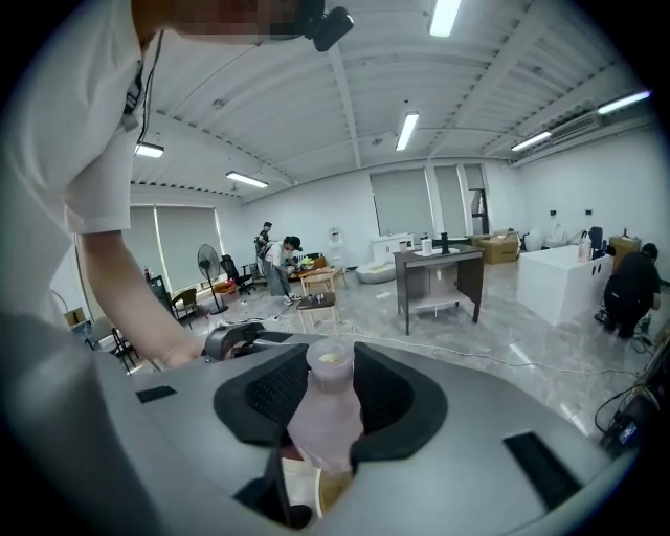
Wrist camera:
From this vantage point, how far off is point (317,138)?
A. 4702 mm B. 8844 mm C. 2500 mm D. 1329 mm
C.
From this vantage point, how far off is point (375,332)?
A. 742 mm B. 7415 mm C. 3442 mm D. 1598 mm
D.
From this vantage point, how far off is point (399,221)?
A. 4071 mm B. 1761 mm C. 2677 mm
A.
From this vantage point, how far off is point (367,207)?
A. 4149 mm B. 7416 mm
A.
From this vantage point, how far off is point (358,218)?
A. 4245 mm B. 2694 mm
A.
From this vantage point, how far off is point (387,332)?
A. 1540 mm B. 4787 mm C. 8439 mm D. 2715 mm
A.
